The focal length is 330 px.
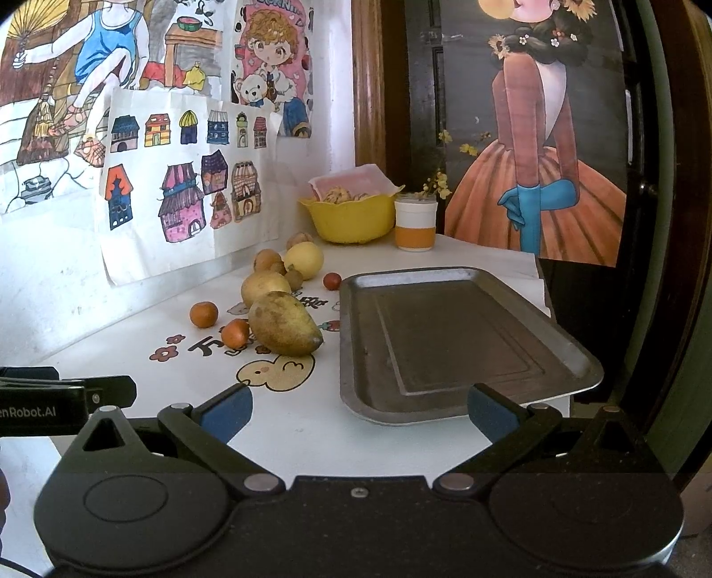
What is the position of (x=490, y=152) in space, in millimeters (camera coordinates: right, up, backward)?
(377, 436, -827)

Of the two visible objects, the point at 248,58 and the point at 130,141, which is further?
the point at 248,58

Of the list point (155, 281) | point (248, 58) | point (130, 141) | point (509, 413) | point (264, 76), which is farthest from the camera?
point (264, 76)

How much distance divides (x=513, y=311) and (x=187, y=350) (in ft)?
1.13

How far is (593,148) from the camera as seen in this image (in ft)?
2.36

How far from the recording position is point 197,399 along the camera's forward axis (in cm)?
23.0

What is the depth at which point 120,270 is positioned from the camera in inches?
13.18

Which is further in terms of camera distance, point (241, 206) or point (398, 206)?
point (398, 206)

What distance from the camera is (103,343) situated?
29.6 cm

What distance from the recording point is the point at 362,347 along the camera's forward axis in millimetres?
300

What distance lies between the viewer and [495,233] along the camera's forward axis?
91.6 cm

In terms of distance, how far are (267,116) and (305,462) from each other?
1.921 ft

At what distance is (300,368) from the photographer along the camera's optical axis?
274mm

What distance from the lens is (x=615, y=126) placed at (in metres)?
0.66

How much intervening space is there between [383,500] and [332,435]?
16.1cm

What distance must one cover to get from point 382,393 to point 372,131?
0.66m

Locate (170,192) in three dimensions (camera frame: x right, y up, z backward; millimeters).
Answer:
(-258, 155, -387)

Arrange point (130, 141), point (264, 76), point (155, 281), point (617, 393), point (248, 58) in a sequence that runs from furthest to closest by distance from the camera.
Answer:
point (617, 393) > point (264, 76) > point (248, 58) > point (155, 281) > point (130, 141)

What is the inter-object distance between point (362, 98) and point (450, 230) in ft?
1.53

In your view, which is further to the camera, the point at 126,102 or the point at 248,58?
the point at 248,58

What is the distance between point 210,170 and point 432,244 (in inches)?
16.58

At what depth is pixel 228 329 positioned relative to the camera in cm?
29.5

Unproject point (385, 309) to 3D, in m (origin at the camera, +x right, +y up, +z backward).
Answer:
(0.031, -0.004, -0.380)
